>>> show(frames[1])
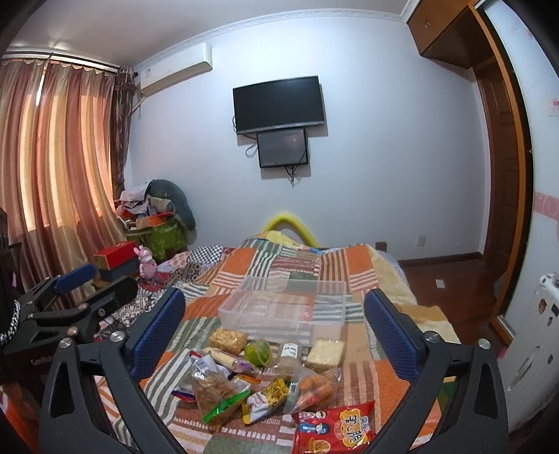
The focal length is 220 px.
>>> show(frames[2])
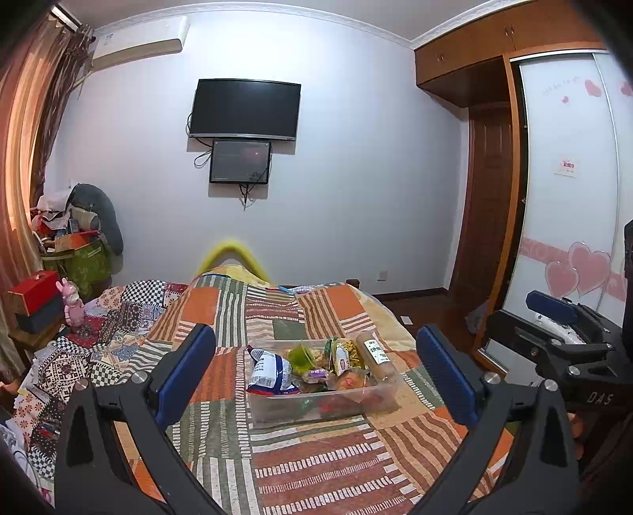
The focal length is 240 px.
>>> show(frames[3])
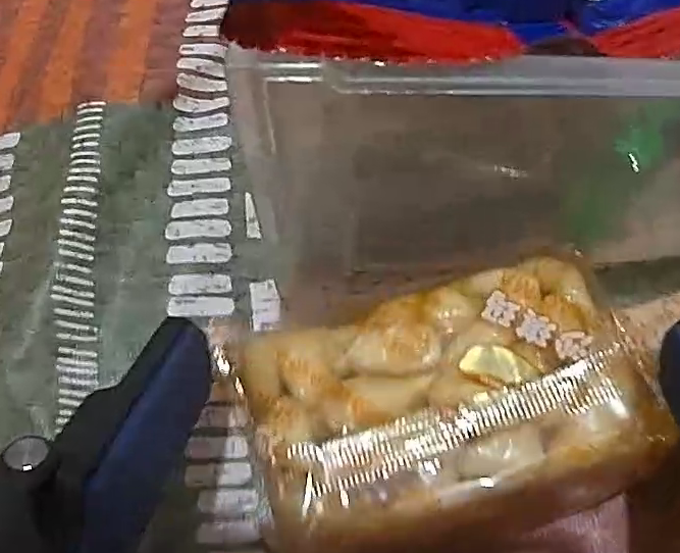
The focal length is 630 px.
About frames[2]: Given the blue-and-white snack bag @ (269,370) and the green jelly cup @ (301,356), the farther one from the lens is the green jelly cup.
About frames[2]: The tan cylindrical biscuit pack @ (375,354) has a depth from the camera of 1.3 feet.
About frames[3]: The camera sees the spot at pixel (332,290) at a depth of 0.5 feet.
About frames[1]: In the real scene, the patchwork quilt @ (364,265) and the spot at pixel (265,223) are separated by 3.9 feet, point to point.
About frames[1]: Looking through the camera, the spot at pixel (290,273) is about 2.6 feet away.
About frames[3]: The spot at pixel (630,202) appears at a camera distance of 0.4 feet.
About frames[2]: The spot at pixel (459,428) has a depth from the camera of 0.9 feet.
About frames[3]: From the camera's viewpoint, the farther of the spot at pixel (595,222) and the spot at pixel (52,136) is the spot at pixel (52,136).
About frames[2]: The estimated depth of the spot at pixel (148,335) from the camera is 1.8 feet.
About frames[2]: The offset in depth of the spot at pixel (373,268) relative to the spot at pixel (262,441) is 5.7 feet.
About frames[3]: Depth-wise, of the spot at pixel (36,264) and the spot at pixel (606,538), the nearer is the spot at pixel (606,538).
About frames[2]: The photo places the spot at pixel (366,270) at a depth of 6.6 feet.
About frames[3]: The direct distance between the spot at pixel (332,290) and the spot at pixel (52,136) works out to 0.3 feet.
